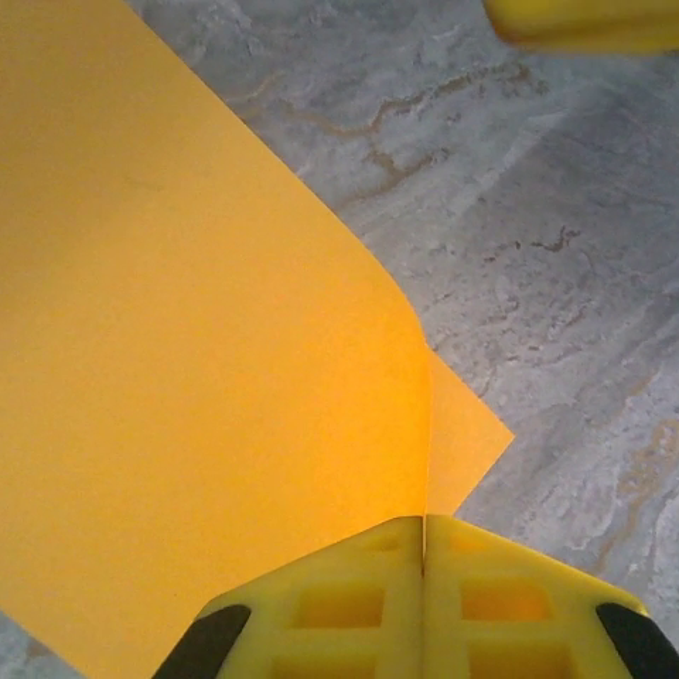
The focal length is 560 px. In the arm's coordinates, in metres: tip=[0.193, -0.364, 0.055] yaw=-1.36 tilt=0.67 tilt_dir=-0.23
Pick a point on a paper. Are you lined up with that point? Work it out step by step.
Paper: at (201, 392)
Going straight down, the gripper lands at: (366, 515)
Offset right in the image ~ -0.037 m
Offset up in the image ~ 0.027 m
Image right, in the arm's axes = (cos(yaw), sin(yaw)) = (cos(-1.36), sin(-1.36)) = (0.209, -0.978)
Image up, in the arm's axes = (-sin(yaw), cos(yaw)) = (0.978, 0.209)
Move = offset right * image right + offset up * image up = -0.037 * (0.209, -0.978) + 0.027 * (0.978, 0.209) = (0.019, 0.042) m
Goal = tip + move = (0.193, -0.364) + (0.019, 0.042) = (0.212, -0.322) m
Distance to move = sqrt(0.019**2 + 0.042**2) = 0.046 m
Lined up (within 0.02 m)? 0.046 >= 0.02, so no
